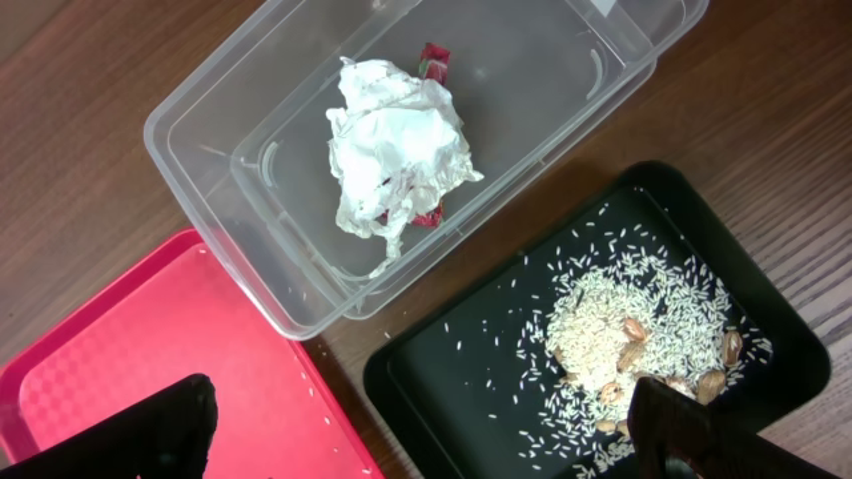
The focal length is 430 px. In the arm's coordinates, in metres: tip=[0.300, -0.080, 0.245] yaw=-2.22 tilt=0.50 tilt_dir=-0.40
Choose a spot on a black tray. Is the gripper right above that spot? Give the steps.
Black tray: pixel (427, 378)
Going straight down, the gripper lands at: (466, 299)
Offset right in the picture ≈ -0.031 m
Offset up in the picture ≈ -0.065 m
Picture right, in the arm's axes = (cos(yaw), sin(yaw)) = (cos(-2.22), sin(-2.22)) = (-0.605, -0.797)
Picture up, in the arm's axes = (-sin(yaw), cos(yaw)) = (0.797, -0.605)
Move = offset right × picture right + offset up × picture up = -0.031 × (-0.605, -0.797) + (-0.065) × (0.797, -0.605) = (-0.033, 0.064) m
Goal = tip + move = (0.300, -0.080) + (-0.033, 0.064) = (0.267, -0.016) m
Distance to move = √((-0.033)² + 0.064²) = 0.072 m
Lined up (within 0.02 m)? 0.072 ≥ 0.02, so no
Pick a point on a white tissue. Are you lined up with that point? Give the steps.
White tissue: pixel (397, 144)
Going straight down, the gripper lands at: (466, 299)
Offset right in the picture ≈ -0.047 m
Offset up in the picture ≈ 0.115 m
Picture right, in the arm's axes = (cos(yaw), sin(yaw)) = (cos(-2.22), sin(-2.22)) = (-0.605, -0.797)
Picture up, in the arm's axes = (-sin(yaw), cos(yaw)) = (0.797, -0.605)
Move = offset right × picture right + offset up × picture up = -0.047 × (-0.605, -0.797) + 0.115 × (0.797, -0.605) = (0.120, -0.032) m
Goal = tip + move = (0.300, -0.080) + (0.120, -0.032) = (0.420, -0.112) m
Distance to move = √(0.120² + (-0.032)²) = 0.124 m
Lined up (within 0.02 m)? 0.124 ≥ 0.02, so no
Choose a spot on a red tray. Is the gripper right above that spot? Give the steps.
Red tray: pixel (173, 325)
Going straight down, the gripper lands at: (466, 299)
Offset right in the picture ≈ -0.262 m
Offset up in the picture ≈ -0.028 m
Picture right, in the arm's axes = (cos(yaw), sin(yaw)) = (cos(-2.22), sin(-2.22)) = (-0.605, -0.797)
Picture up, in the arm's axes = (-sin(yaw), cos(yaw)) = (0.797, -0.605)
Move = offset right × picture right + offset up × picture up = -0.262 × (-0.605, -0.797) + (-0.028) × (0.797, -0.605) = (0.136, 0.226) m
Goal = tip + move = (0.300, -0.080) + (0.136, 0.226) = (0.436, 0.146) m
Distance to move = √(0.136² + 0.226²) = 0.264 m
Lined up (within 0.02 m)? 0.264 ≥ 0.02, so no
